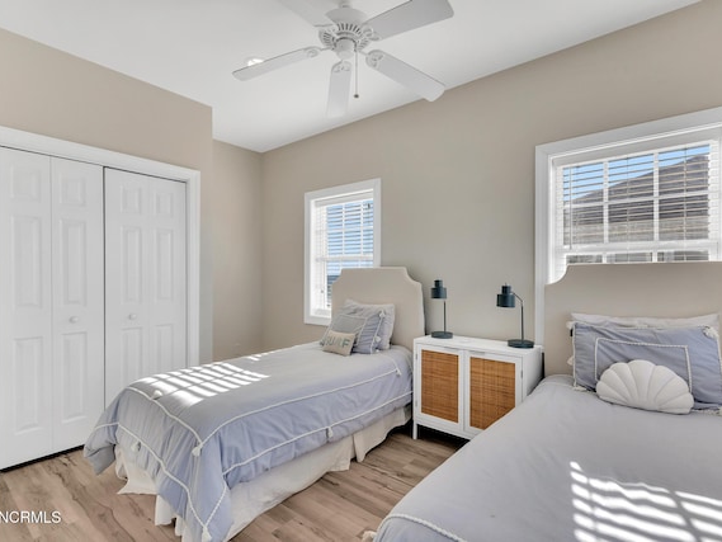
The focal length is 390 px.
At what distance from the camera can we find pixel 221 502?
1675 millimetres

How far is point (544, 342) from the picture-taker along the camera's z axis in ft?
8.74

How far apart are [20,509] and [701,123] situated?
14.3 ft

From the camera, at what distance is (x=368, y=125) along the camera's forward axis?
12.6 feet

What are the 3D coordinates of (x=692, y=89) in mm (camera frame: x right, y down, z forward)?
(1918, -1052, 2293)

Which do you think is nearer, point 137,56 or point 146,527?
point 146,527

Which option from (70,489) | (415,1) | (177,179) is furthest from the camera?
(177,179)

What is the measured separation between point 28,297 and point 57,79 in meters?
1.53

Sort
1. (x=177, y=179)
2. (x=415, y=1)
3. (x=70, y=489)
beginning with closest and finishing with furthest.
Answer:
(x=415, y=1), (x=70, y=489), (x=177, y=179)

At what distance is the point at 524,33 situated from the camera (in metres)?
2.52

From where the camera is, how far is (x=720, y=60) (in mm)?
2216

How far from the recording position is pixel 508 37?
2.55 meters

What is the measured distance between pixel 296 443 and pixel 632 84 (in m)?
2.96

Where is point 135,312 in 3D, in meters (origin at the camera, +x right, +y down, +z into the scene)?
(-1.84, 0.34, 3.12)

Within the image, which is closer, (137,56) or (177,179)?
(137,56)

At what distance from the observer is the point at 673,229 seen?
241cm

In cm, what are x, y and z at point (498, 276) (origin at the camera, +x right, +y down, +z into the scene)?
(106, 4, 303)

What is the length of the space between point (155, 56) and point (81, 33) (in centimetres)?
44

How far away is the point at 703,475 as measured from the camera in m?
1.27

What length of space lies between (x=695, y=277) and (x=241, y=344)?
13.8 feet

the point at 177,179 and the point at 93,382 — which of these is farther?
the point at 177,179

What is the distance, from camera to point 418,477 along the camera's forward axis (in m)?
2.45

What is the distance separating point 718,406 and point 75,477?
357 cm
